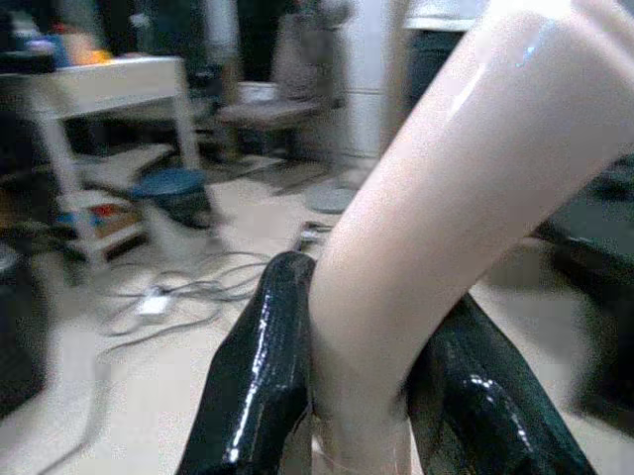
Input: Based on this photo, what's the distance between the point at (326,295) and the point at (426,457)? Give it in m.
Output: The direct distance between the point at (326,295) and the point at (426,457) works out to 0.03 metres.
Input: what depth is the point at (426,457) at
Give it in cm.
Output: Seen from the camera, the point at (426,457) lies at a depth of 7 centimetres.
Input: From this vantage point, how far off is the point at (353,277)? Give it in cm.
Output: The point at (353,277) is at a depth of 6 centimetres.
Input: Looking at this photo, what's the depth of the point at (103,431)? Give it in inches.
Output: Looking through the camera, the point at (103,431) is about 33 inches away.
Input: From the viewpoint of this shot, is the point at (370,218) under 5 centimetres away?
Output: no
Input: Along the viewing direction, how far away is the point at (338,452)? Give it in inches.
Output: The point at (338,452) has a depth from the camera of 3 inches.
